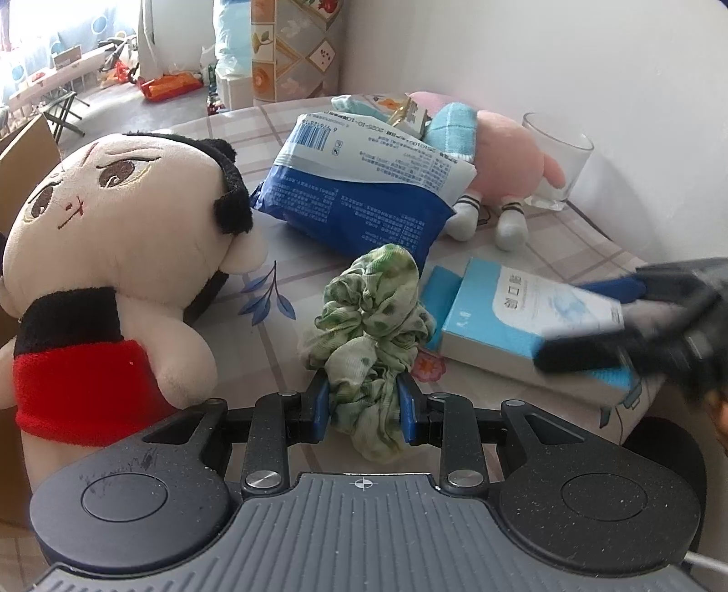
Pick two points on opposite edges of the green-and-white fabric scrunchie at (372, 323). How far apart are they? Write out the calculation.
Physical span ≈ 8.0 cm
Edge pixels: (344, 432), (391, 244)
Apparent span = sqrt((391 - 344)^2 + (432 - 244)^2) = 194 px
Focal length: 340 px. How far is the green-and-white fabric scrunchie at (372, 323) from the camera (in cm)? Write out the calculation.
Depth = focal length * physical span / apparent span = 340 * 8.0 / 194 = 14.0 cm
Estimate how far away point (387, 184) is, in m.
0.20
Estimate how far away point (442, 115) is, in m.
0.24
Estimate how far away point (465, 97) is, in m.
0.41
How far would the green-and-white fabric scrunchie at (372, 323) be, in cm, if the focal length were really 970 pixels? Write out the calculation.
Depth = focal length * physical span / apparent span = 970 * 8.0 / 194 = 40.0 cm
